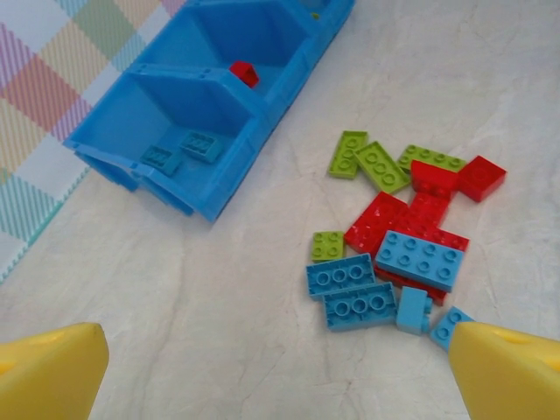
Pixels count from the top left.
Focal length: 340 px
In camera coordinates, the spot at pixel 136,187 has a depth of 538 mm.
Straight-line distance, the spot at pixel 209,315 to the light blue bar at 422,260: 231 mm.
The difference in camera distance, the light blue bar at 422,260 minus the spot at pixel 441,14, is -209 mm.
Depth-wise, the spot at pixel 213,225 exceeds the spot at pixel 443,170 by 113 mm.
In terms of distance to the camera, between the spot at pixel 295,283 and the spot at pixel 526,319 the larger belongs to the spot at pixel 295,283.
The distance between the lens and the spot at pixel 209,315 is 381 mm.
